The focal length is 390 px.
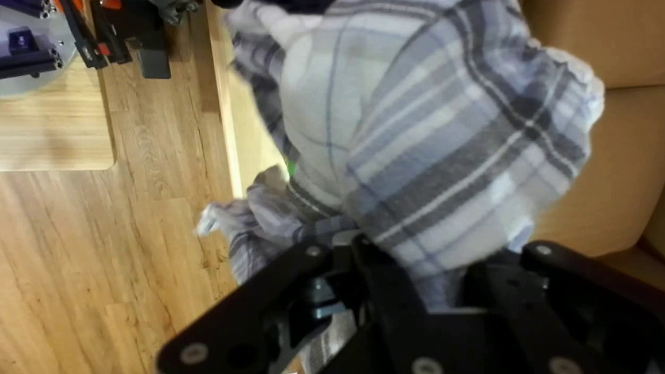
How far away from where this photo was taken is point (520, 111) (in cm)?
11.3

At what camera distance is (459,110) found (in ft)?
0.371

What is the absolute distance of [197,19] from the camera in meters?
1.184

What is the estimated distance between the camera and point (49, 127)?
1.835 ft

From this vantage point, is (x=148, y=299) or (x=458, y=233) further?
(x=148, y=299)

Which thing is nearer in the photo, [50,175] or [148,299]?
[50,175]

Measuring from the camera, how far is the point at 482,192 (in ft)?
0.368

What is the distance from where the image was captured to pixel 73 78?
53.7 centimetres

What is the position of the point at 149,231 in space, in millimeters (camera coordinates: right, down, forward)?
(-682, 165, 1449)

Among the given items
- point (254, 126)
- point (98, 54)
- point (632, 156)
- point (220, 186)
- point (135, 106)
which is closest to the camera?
point (98, 54)

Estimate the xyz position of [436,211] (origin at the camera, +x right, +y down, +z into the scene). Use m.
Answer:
(0.031, 0.007, 0.116)

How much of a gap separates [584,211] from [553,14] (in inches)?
23.01

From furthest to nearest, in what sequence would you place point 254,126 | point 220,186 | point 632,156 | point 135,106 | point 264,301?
point 220,186 > point 135,106 > point 632,156 > point 254,126 > point 264,301

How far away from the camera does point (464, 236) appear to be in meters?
0.115

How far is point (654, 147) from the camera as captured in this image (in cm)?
111.0

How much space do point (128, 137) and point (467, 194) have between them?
1.394 m

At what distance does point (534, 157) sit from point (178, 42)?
1285 millimetres

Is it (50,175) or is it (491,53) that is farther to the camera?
(50,175)

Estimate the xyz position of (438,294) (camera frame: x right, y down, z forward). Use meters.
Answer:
(0.032, 0.033, 0.118)

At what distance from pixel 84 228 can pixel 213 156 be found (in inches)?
21.33

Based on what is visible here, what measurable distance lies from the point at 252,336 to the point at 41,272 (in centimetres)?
174.8

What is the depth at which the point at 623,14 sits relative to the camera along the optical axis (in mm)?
941

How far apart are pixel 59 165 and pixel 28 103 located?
94 mm
